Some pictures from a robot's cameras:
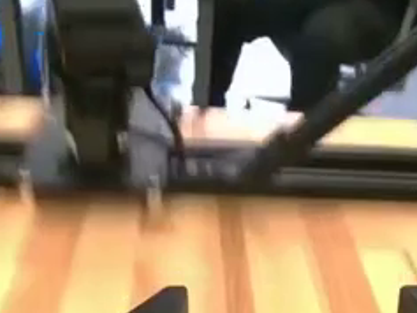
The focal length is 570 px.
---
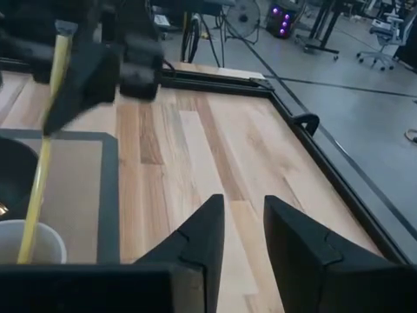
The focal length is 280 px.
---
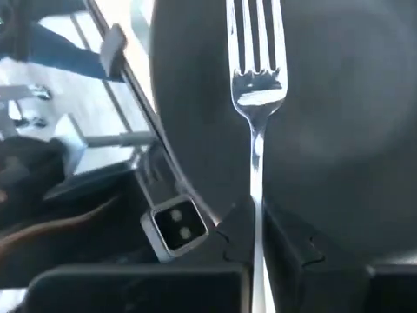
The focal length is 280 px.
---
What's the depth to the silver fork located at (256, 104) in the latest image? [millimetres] 110 mm
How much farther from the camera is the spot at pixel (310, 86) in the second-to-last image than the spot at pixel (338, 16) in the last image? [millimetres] 3593 mm
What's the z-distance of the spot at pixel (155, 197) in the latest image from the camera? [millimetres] 256 mm
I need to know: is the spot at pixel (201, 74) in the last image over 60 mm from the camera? yes
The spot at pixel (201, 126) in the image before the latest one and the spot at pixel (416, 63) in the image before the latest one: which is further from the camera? the spot at pixel (416, 63) in the image before the latest one
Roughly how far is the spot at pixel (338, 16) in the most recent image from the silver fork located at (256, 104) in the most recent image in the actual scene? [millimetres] 78 mm
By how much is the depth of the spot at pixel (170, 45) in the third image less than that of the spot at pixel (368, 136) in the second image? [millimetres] 2813 mm
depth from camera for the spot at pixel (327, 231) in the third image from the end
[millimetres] 483 mm
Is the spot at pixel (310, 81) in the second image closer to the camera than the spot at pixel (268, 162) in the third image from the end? no
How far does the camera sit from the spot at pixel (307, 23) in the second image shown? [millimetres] 5390 mm
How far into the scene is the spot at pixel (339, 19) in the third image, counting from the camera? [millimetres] 141 mm
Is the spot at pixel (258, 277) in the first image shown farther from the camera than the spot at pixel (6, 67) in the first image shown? no
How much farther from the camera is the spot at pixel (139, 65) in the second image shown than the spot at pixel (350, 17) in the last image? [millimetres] 94 mm
